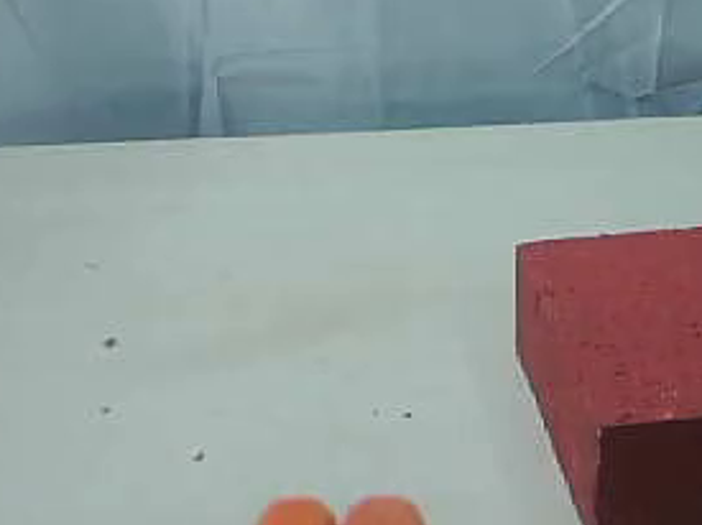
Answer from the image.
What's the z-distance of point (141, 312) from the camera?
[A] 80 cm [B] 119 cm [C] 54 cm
C
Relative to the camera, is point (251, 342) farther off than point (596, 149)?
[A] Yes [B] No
B
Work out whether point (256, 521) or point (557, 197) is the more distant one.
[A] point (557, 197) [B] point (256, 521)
A
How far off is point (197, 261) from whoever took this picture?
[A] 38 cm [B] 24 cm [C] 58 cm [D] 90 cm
C
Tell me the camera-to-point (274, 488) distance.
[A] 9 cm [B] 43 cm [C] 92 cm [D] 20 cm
B
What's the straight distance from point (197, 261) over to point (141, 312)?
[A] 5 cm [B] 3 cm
A
